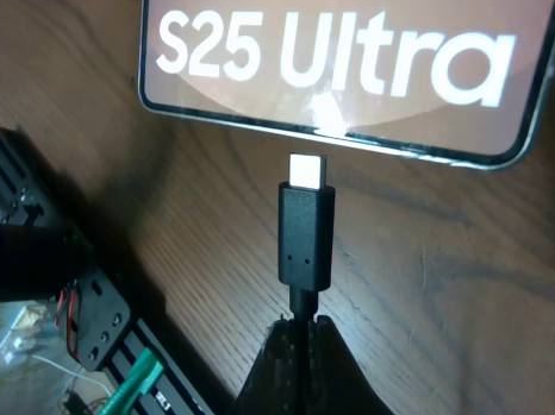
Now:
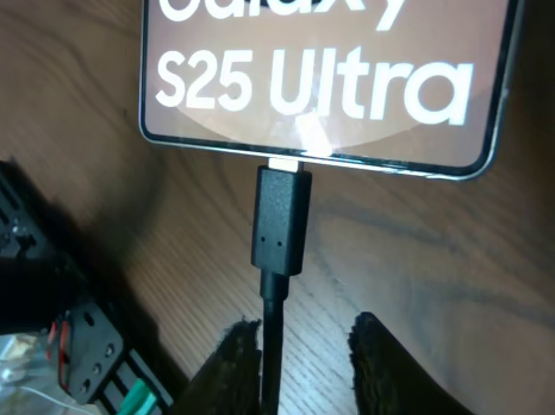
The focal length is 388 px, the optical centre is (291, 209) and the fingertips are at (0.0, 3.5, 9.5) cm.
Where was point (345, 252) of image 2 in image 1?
[356, 226]
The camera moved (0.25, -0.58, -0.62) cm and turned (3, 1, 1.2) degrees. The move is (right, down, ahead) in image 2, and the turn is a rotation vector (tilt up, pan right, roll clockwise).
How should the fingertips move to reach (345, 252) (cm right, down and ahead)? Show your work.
In image 1: (356, 226)
Lens distortion: small
Corrected for the turn = (356, 226) rotated by (-3, -1, -1.2) degrees = (350, 245)
Shift in y = 245 - 252 = -7 px, too small to triangulate
Depth: about 26.4 cm
Right of the camera = (x - centre x) * depth / focal length = (345 - 291) * 26.4 / 388 = 3.7 cm
Down from the camera = (y - centre y) * depth / focal length = (252 - 209) * 26.4 / 388 = 2.9 cm
From the fingertips = (right, down, depth) - fingertips = (3.7, 2.9, 26.4) - (0.0, 3.5, 9.5) = (3.7, -0.6, 16.9) cm
Between the fingers? no
